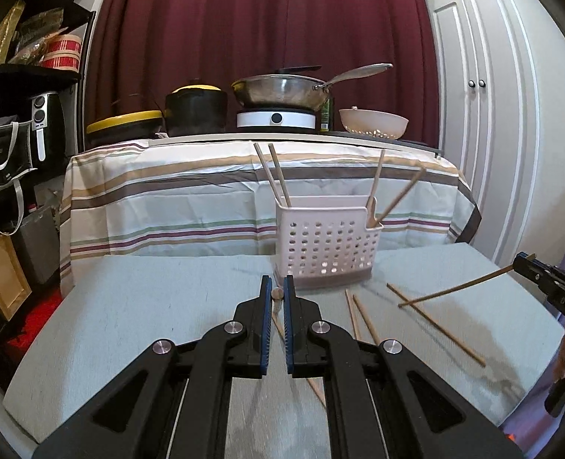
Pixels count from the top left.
1. Please determine whether point (188,238) is closer to the camera than the white perforated utensil basket at (326,246). (yes/no)
no
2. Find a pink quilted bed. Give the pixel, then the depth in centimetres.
not in view
3. Tell me: point (114,369) or the striped-cloth counter at (203,194), which is nearer the camera?
point (114,369)
